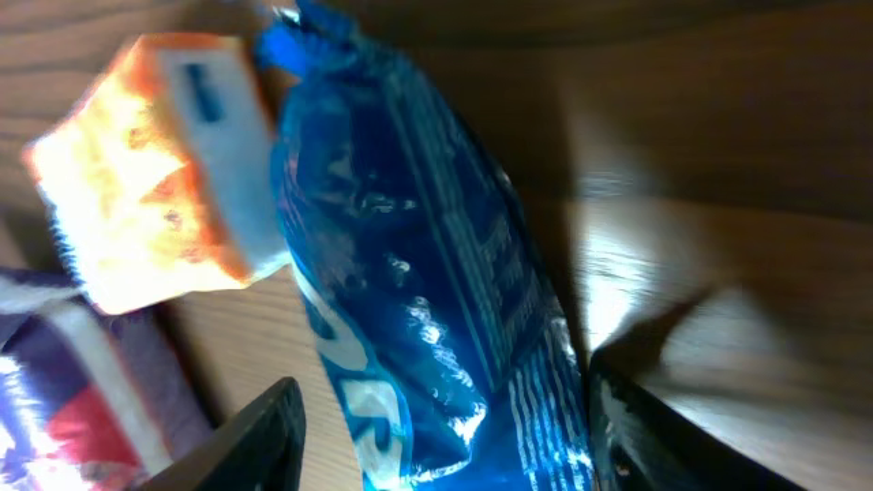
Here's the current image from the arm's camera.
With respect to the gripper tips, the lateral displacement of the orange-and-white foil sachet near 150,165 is 2.2 inches to the left.
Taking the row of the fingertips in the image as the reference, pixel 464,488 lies below it.
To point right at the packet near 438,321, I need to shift 0.0 inches to the right and 1.2 inches up.
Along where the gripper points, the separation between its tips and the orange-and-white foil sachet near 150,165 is 0.6 inches.
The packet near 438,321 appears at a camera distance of 2.8 inches.
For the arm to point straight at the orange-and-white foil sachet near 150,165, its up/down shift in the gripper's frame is 1.9 inches up.
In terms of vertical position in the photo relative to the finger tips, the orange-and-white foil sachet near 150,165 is further up.
